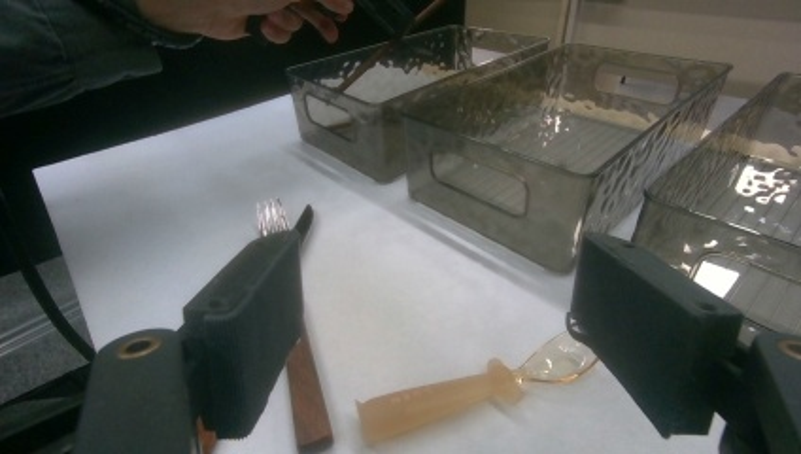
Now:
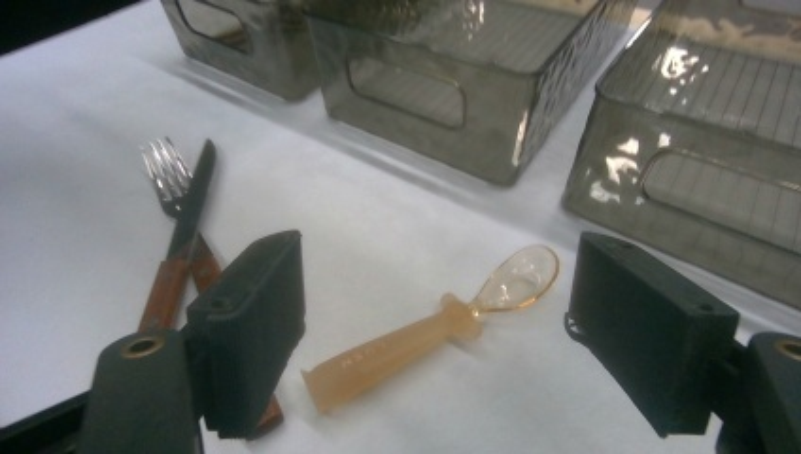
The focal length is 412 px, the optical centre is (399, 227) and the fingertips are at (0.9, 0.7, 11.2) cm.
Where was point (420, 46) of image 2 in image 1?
[493, 146]
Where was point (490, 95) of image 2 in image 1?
[550, 191]
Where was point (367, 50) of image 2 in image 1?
[449, 146]
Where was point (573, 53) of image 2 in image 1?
[631, 162]
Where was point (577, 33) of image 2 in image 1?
[635, 145]
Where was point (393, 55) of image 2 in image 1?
[471, 152]
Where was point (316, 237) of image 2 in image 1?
[384, 295]
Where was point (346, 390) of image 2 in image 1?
[391, 426]
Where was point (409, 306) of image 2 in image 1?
[459, 364]
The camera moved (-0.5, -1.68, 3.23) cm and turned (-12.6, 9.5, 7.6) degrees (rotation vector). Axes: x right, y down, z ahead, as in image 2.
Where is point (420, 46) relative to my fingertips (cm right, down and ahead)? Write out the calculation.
In image 1: (493, 146)
Lens distortion: small
With the camera's turn undone = (493, 146) rotated by (12.6, -9.5, -7.6) degrees = (409, 41)
Shift in x = 409 − 420 = -11 px
Pixels from centre = 409 − 399 = 10 px
Depth = (focal length × move right − pixels from centre × move ahead) ÷ shift = (412 × (-0.5) − 10 × 3.23) ÷ (-11) = (-206 − 32.3) ÷ (-11) = -238.3 ÷ (-11) = 21.7 cm
Right of the camera = (x − centre x) × depth ÷ focal length = (420 − 399) × 21.7 ÷ 412 = 1.1 cm
Down from the camera = (y − centre y) × depth ÷ focal length = (46 − 227) × 21.7 ÷ 412 = -9.5 cm
Offset = (right, down, depth) − fingertips = (1.1, -9.5, 21.7) − (0.9, 0.7, 11.2) = (0.2, -10.2, 10.5) cm
Between the fingers? no
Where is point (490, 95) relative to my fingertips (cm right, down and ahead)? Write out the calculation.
In image 1: (550, 191)
Lens distortion: small
With the camera's turn undone = (550, 191) rotated by (12.6, -9.5, -7.6) degrees = (470, 85)
Shift in x = 470 − 490 = -20 px
Pixels from centre = 470 − 399 = 71 px
Depth = (focal length × move right − pixels from centre × move ahead) ÷ shift = (412 × (-0.5) − 71 × 3.23) ÷ (-20) = (-206 − 229.33) ÷ (-20) = -435.33 ÷ (-20) = 21.8 cm
Right of the camera = (x − centre x) × depth ÷ focal length = (490 − 399) × 21.8 ÷ 412 = 4.8 cm
Down from the camera = (y − centre y) × depth ÷ focal length = (95 − 227) × 21.8 ÷ 412 = -7.0 cm
Offset = (right, down, depth) − fingertips = (4.8, -7.0, 21.8) − (0.9, 0.7, 11.2) = (3.9, -7.7, 10.6) cm
Between the fingers? no
